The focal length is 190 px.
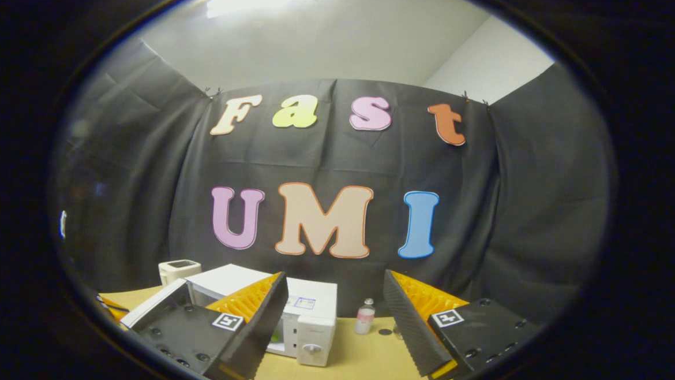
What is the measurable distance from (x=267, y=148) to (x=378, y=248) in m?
0.65

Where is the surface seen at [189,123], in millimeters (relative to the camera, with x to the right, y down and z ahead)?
(-902, -473, 778)

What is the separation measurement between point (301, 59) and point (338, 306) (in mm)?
2136

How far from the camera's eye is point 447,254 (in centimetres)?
62.9

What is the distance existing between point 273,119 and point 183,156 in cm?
60.4

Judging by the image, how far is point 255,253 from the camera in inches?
25.60

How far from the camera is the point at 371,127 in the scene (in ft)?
2.48

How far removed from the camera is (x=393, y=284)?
4.55 inches

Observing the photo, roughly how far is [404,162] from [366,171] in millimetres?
166

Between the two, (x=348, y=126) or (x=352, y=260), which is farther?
(x=348, y=126)

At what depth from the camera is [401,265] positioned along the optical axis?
0.64 m

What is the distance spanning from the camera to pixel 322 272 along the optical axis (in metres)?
0.64

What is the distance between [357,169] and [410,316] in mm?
664

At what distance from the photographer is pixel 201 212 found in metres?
0.69

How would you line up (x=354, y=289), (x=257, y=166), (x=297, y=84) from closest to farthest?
(x=354, y=289)
(x=257, y=166)
(x=297, y=84)

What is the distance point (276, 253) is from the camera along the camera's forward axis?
65.1cm

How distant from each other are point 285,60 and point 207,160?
4.526ft

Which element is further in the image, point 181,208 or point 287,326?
point 181,208

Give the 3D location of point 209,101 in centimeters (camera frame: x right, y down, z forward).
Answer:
(-85.9, -68.7, 87.3)

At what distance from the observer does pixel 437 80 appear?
4.287 feet

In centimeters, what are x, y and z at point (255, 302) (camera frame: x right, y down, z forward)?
(-5.1, 7.9, 8.5)

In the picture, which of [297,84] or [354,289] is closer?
[354,289]

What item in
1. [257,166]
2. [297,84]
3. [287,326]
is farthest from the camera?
[297,84]
